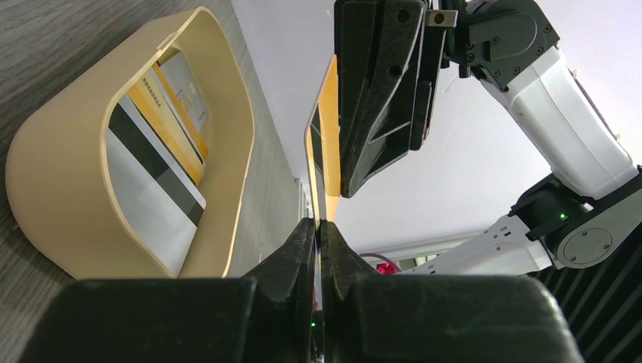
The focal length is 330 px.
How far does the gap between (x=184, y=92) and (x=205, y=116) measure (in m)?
0.033

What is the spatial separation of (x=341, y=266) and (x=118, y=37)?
191 millimetres

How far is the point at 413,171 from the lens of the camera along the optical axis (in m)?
0.690

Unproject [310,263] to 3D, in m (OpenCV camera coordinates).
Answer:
(-0.003, 0.022, 0.090)

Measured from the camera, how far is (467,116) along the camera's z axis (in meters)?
0.607

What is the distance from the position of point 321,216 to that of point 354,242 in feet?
2.309

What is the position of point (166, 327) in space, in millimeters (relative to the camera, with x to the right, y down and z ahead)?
(-14, 14, 30)

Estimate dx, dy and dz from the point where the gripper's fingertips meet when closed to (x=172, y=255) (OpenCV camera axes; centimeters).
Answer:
(-7.2, 1.8, 1.6)

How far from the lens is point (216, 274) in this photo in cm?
16.8

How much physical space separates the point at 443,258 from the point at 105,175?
0.439 meters

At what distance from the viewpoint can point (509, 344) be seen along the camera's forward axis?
29 mm

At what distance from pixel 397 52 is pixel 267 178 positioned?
0.963 ft

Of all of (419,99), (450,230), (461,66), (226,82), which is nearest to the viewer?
(419,99)

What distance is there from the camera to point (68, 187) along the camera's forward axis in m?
0.102

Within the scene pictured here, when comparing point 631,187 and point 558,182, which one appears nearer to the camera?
point 631,187

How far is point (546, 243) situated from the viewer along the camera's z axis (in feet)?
1.228

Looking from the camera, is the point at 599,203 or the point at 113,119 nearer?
the point at 113,119

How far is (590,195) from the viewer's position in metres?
0.354

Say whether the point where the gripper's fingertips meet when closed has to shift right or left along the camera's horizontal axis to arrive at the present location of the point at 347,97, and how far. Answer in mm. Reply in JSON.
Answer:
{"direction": "right", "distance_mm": 19}

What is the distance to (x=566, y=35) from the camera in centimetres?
51.1

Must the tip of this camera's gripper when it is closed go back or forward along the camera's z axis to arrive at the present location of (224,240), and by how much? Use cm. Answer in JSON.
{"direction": "forward", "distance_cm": 3.6}

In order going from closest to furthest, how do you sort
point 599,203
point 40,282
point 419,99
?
1. point 40,282
2. point 419,99
3. point 599,203

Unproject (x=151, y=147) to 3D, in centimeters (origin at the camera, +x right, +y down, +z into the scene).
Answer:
(-8.2, -1.8, 15.7)

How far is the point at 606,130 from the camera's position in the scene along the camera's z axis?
12.67 inches

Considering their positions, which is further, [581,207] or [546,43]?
[581,207]

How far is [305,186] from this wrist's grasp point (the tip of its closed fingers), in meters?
0.569
